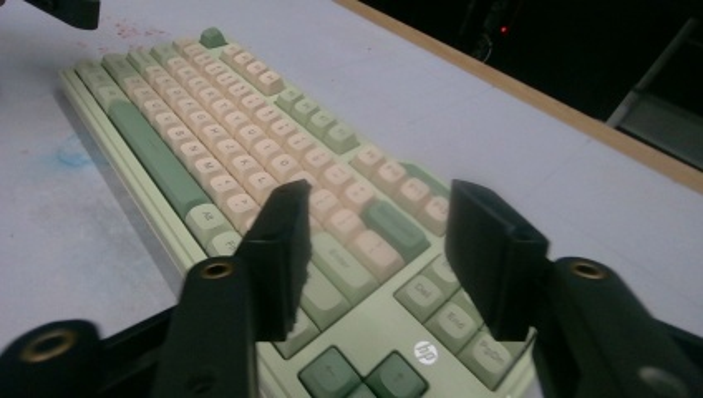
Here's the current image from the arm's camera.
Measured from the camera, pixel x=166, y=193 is 0.201 m away.
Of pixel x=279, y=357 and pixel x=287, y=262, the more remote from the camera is pixel x=279, y=357.
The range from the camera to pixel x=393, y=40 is 0.479 m.
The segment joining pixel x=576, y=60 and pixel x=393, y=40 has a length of 1.400 m.
